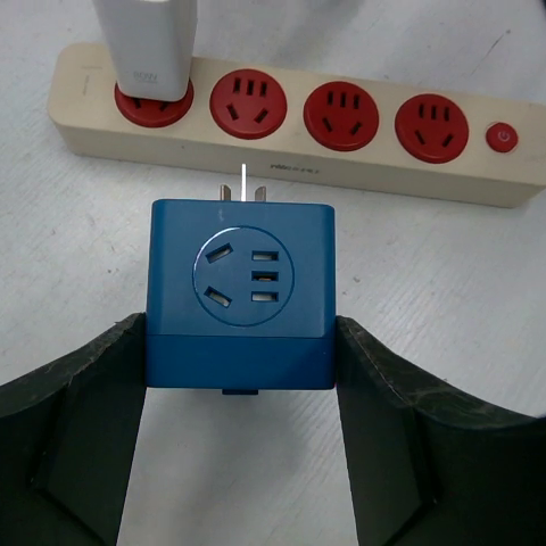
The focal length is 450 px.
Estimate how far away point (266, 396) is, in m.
0.213
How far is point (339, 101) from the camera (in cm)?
21.4
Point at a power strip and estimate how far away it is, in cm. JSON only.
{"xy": [308, 127], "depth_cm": 21.1}
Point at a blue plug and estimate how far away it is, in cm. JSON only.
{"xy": [240, 302], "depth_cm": 13.5}
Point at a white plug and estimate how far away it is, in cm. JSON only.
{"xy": [149, 33], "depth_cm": 16.5}
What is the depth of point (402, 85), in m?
0.221
